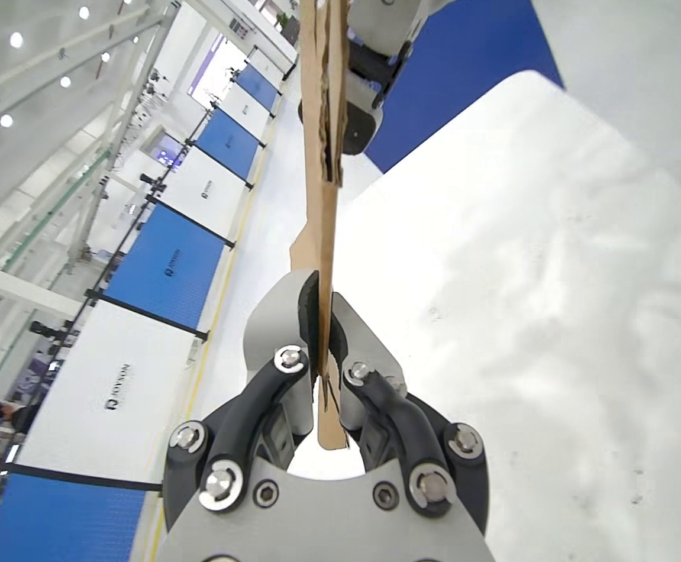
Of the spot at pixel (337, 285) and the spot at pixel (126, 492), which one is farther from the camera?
the spot at pixel (126, 492)
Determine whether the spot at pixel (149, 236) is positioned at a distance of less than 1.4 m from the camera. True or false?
false
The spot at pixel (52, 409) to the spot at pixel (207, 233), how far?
2.43 m
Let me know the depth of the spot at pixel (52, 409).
1.79 m
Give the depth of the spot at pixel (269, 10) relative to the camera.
7.42 m
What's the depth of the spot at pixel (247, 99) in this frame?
5.48 m
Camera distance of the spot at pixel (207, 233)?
3.61 m
